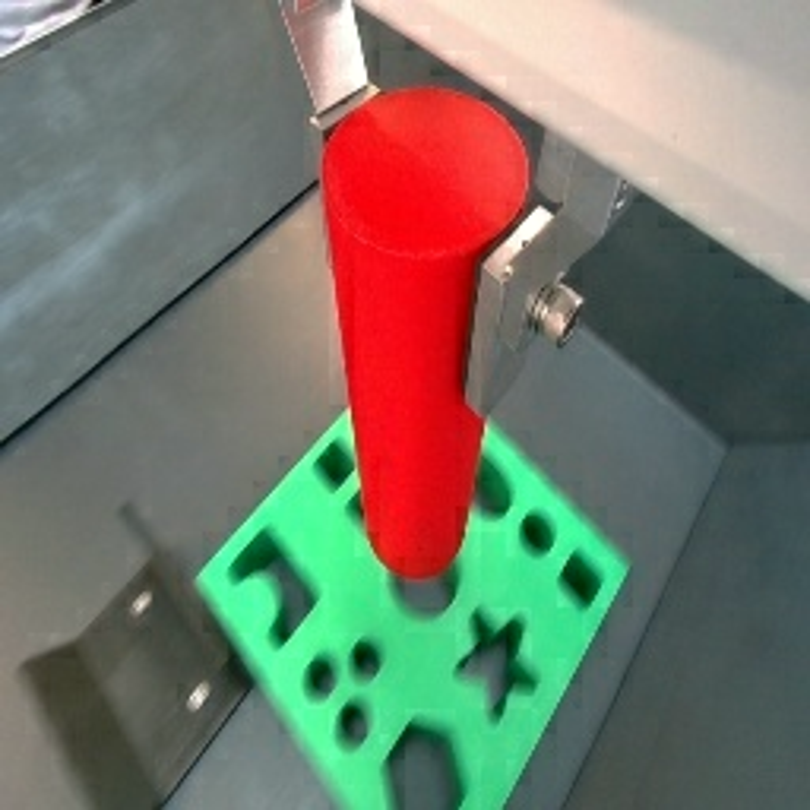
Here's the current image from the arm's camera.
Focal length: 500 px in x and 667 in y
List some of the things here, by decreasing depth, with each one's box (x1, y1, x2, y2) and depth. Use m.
- black metal bracket: [22, 551, 250, 810], 0.364 m
- green shape sorting board: [196, 414, 626, 810], 0.348 m

